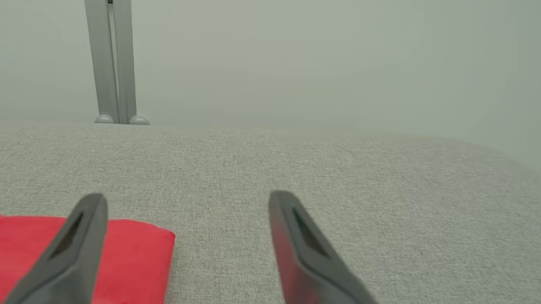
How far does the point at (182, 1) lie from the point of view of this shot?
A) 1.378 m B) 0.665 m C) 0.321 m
B
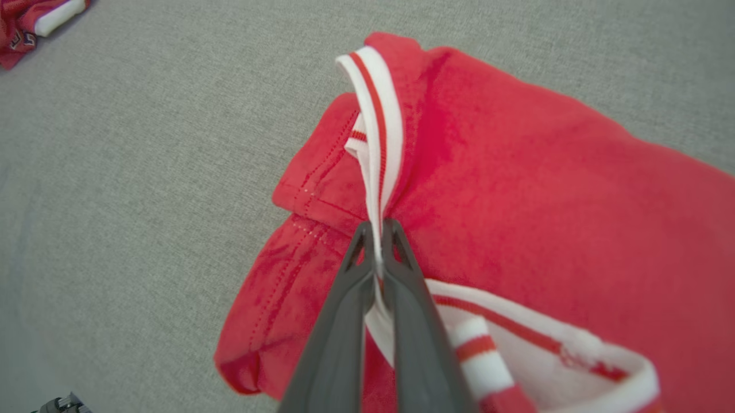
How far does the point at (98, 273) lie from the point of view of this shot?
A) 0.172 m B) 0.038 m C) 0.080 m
A
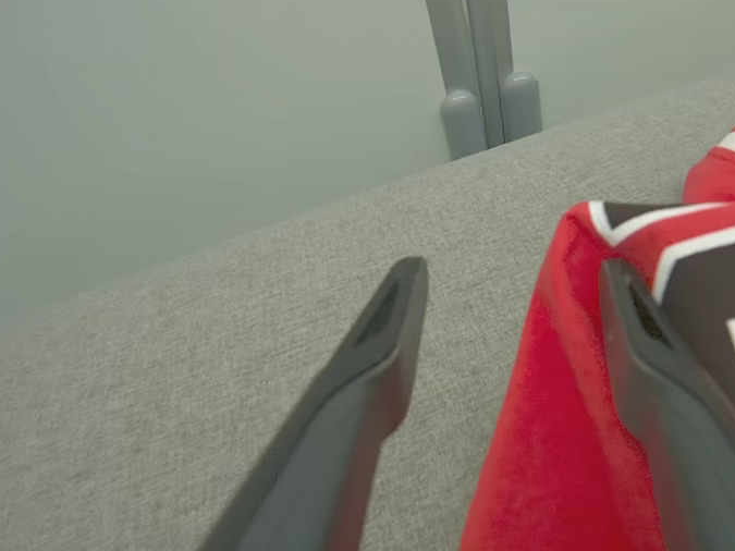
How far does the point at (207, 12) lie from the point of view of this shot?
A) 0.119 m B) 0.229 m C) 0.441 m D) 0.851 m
C
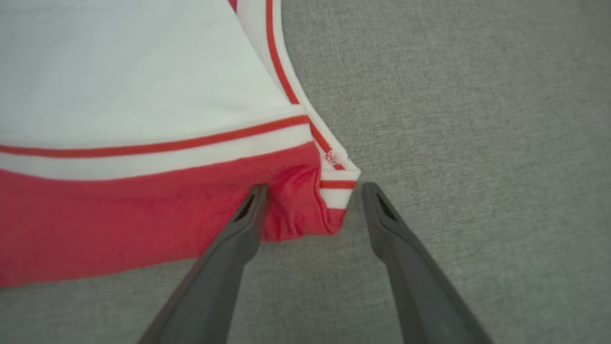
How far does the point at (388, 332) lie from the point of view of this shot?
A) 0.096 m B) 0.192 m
A
